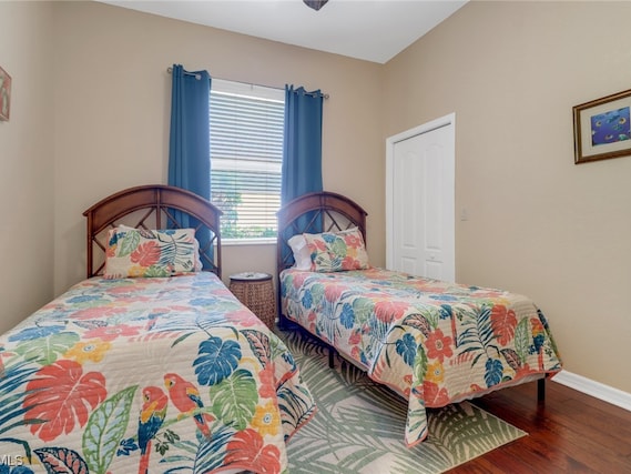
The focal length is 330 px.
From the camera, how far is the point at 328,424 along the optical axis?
1.71 m

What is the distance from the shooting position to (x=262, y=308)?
2817mm

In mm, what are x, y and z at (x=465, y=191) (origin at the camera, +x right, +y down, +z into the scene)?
(1292, -395, 2934)

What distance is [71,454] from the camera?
95cm

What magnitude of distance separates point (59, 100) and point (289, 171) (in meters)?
2.04

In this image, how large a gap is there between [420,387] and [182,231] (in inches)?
83.2

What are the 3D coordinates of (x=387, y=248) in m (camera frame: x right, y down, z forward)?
(0.83, 0.13, 3.88)

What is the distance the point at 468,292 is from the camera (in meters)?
2.09

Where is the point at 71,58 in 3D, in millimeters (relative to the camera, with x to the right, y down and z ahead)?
(-2027, -1481, 2662)

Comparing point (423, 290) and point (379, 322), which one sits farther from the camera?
point (423, 290)

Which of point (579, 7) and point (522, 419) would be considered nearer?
point (522, 419)

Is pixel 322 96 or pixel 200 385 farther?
pixel 322 96

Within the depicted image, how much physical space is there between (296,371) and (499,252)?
6.65 ft

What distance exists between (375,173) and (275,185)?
1210 millimetres

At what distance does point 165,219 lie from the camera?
9.58 ft

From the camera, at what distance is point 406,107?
3.58 m

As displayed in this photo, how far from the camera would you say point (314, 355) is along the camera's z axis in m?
2.62

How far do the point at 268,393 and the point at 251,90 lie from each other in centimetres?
293

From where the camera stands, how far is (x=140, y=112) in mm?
2876

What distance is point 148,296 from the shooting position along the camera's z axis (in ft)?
5.91

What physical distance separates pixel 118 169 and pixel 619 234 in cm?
360

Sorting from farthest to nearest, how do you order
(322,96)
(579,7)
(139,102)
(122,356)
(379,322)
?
(322,96)
(139,102)
(579,7)
(379,322)
(122,356)

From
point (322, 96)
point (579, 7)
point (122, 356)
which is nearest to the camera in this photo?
point (122, 356)
